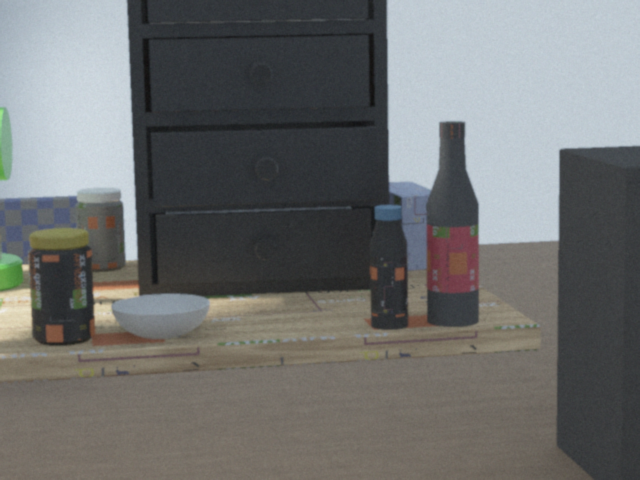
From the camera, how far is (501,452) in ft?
11.40

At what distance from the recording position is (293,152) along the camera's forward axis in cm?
167.6

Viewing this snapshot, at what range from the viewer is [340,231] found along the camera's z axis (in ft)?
5.80

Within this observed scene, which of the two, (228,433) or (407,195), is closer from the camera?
(407,195)

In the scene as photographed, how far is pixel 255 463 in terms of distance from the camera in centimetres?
342.6

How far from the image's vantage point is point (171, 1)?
170.2 centimetres

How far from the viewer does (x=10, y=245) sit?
425.1 cm

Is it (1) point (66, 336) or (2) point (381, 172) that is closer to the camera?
(1) point (66, 336)

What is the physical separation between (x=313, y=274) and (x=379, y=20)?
332 millimetres

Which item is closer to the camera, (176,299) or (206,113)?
(176,299)

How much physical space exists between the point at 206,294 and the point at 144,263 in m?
0.09

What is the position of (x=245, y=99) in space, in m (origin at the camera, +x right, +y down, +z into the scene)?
(-0.093, -0.176, 1.729)

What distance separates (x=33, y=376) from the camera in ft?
4.88

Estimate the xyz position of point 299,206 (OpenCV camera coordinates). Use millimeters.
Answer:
(-26, -43, 1770)

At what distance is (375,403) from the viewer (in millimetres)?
3930

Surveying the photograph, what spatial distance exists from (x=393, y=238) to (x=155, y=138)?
32.2cm

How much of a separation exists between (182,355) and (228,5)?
1.513 ft

